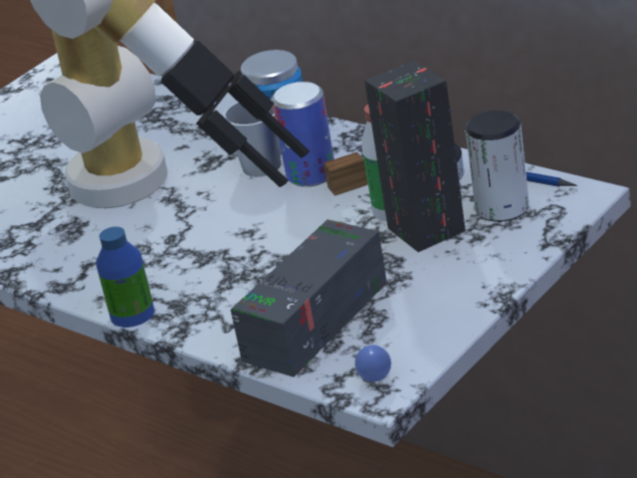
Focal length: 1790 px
Is the marker at <547, 179> in front of the ball at <372, 363>, as seen from the camera?
Nope
what's the real distance the marker at <547, 179> to the ball at <372, 363>
Report lengths in centimeters.
Best guess: 43 centimeters.
Compute the depth of the spot at <82, 183> in camera coordinates. Report lengths in centimeters.
It's about 233 centimeters away.
So which is further, the spot at <140, 79> or the box at <309, 297>?
The spot at <140, 79> sits farther back.
